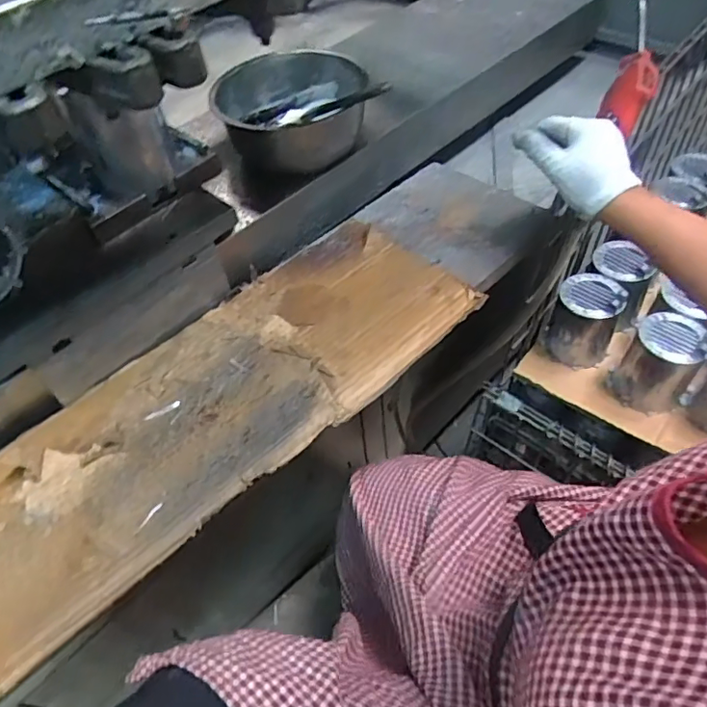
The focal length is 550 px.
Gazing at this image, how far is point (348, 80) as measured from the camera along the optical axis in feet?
2.288

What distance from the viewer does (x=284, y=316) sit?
0.587m

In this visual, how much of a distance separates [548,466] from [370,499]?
0.345m

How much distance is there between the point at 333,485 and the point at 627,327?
0.558 metres

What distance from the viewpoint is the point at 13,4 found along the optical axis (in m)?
0.307

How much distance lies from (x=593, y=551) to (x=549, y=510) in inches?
9.87

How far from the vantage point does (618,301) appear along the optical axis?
2.376 feet

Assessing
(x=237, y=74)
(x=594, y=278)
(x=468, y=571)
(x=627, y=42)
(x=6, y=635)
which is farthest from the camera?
(x=627, y=42)

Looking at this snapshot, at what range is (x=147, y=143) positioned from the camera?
0.536 meters

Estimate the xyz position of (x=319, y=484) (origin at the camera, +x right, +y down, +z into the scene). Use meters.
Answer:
(-0.062, 0.235, 0.990)

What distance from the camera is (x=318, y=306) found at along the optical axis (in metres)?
0.589

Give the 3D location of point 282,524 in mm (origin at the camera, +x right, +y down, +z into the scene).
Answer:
(-129, 312, 1003)

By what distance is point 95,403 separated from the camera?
21.38 inches

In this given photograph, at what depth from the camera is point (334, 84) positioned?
694 mm

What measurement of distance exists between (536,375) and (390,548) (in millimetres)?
354

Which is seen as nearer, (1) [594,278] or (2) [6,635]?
(2) [6,635]

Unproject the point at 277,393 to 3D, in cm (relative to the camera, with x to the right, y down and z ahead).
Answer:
(-7.2, 3.8, 52.5)

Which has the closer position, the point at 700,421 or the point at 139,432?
the point at 139,432

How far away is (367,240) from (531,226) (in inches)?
7.45

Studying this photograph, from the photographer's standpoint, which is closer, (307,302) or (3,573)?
(3,573)

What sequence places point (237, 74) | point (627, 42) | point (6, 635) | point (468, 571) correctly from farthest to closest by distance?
point (627, 42), point (237, 74), point (468, 571), point (6, 635)

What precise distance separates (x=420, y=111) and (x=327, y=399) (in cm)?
43.9

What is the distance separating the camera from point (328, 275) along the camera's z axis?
0.615 m
